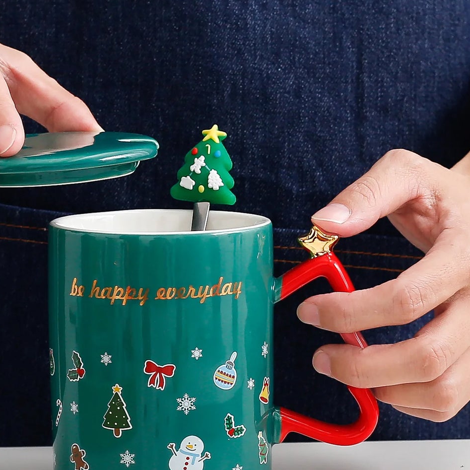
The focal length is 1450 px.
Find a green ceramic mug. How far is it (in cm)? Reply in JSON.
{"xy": [172, 359], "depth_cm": 54.9}
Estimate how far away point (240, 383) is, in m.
0.561
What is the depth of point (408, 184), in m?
0.597
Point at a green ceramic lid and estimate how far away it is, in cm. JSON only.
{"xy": [68, 158], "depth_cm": 53.0}
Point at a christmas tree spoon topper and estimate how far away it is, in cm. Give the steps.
Pixel: (205, 176)
Endpoints: (195, 230), (216, 124)
Size in the image = √((216 - 195)² + (230 - 124)²) = 108 px
Real size ≈ 4.3 cm
Distance from the camera = focal length · real size / size in the image = 1450 · 4.3 / 108 = 57.7 cm
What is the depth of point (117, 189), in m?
0.694
